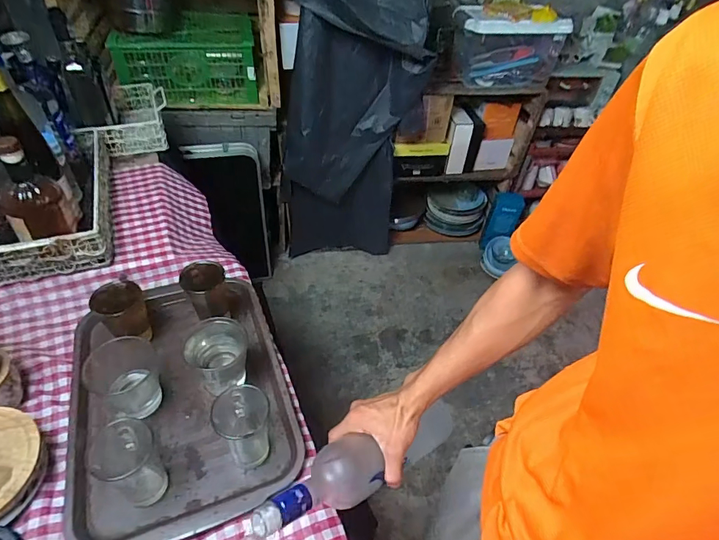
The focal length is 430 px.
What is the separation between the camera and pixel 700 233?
0.23 m

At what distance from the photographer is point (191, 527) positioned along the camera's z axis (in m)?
0.54

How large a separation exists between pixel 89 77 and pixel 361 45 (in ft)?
2.27

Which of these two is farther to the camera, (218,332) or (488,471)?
(218,332)

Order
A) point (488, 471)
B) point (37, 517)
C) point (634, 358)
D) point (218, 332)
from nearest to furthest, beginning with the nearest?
1. point (634, 358)
2. point (488, 471)
3. point (37, 517)
4. point (218, 332)

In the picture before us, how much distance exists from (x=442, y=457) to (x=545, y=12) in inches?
54.28

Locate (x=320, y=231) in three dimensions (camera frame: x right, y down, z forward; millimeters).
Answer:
(-161, -161, 1808)

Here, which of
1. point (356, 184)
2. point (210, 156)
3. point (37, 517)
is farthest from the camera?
point (356, 184)

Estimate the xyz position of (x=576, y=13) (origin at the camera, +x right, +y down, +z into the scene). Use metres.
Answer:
(0.782, -0.925, 1.563)

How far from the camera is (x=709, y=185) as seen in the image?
0.22m

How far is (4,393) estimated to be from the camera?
622 mm

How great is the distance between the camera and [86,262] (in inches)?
30.16

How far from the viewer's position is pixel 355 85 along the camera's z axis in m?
1.36

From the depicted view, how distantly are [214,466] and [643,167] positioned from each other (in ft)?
1.99

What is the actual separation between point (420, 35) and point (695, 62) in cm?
114.8

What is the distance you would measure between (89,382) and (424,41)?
1190 mm

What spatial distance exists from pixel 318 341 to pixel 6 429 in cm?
104.6

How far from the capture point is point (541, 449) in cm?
41.1

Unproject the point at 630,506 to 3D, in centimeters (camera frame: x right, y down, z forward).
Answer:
(17.9, 15.6, 28.6)

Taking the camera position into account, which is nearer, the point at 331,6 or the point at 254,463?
the point at 254,463

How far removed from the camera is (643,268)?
0.27 metres

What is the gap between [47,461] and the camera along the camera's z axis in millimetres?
574
